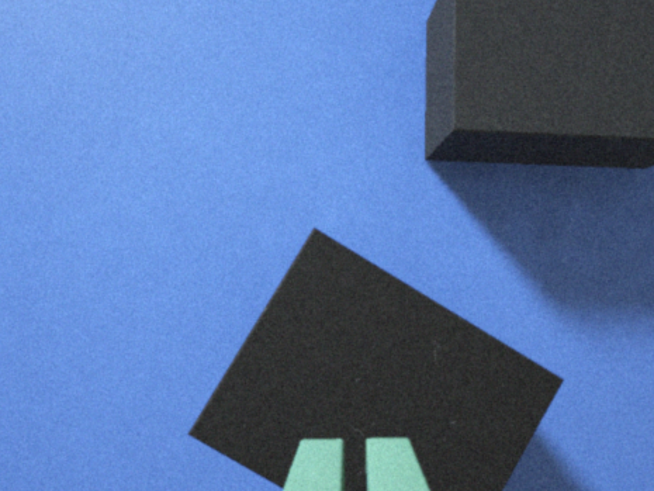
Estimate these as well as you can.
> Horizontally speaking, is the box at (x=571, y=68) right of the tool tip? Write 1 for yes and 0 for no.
1
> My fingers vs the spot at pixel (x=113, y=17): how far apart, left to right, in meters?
Left 0.12 meters
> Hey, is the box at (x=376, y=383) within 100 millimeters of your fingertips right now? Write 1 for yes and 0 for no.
1
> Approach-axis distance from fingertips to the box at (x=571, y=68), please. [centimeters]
13 centimeters
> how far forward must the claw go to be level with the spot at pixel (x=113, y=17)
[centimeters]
17 centimeters
